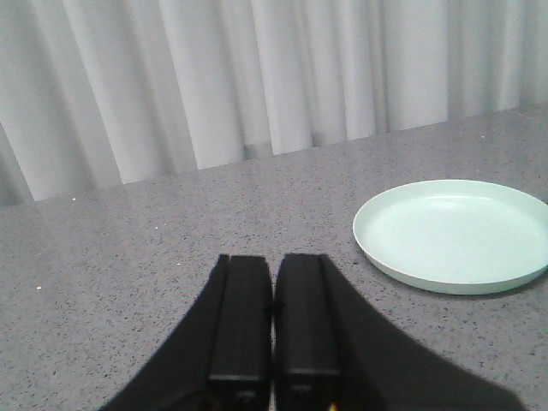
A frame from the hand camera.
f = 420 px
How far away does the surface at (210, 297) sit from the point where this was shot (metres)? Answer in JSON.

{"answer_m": 0.092}

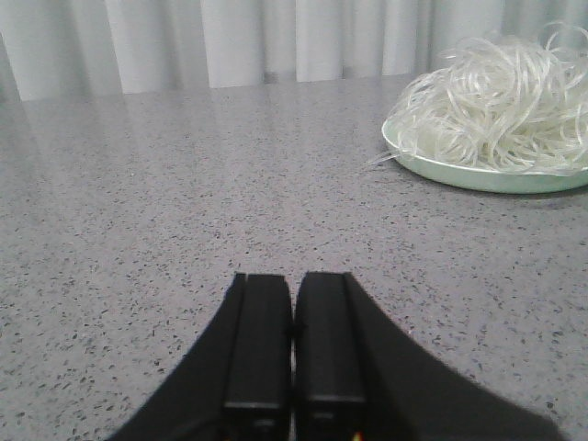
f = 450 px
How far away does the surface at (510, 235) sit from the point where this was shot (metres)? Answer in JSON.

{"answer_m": 0.271}

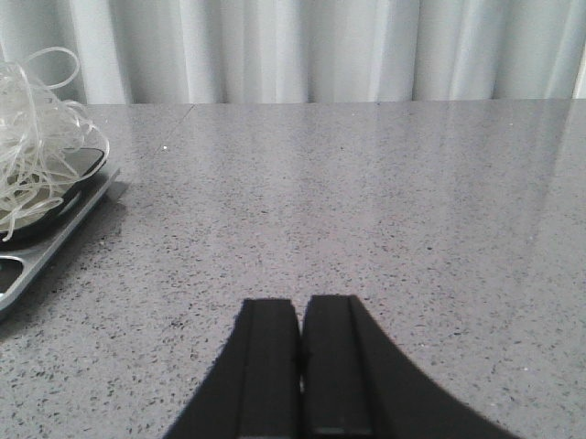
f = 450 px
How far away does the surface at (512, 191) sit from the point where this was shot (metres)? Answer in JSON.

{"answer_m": 0.380}

